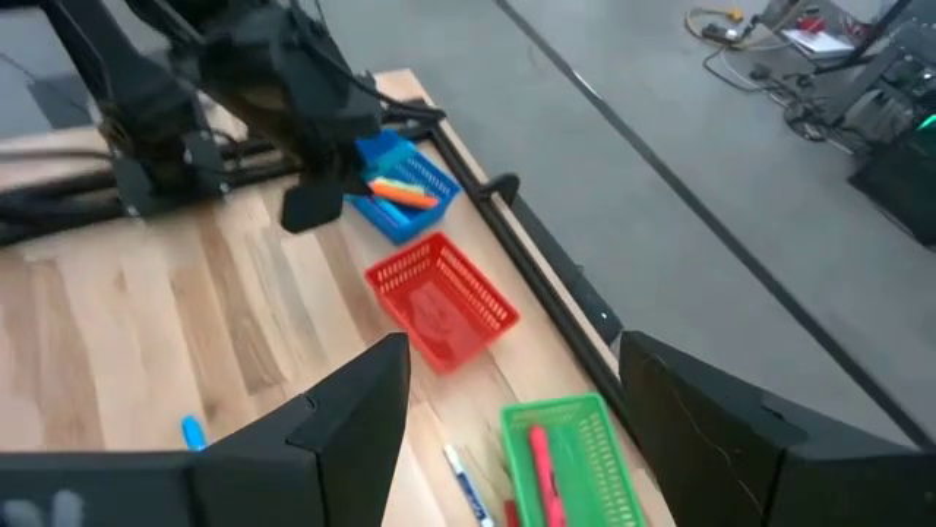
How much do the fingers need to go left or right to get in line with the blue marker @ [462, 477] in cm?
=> Left 1.7 centimetres
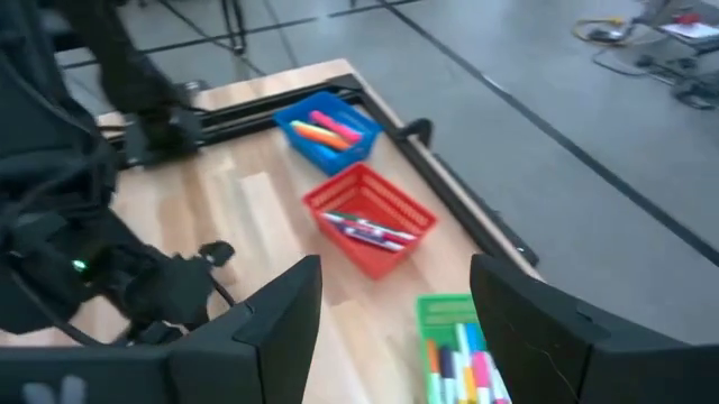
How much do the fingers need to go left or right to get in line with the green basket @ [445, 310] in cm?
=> Right 8.7 centimetres
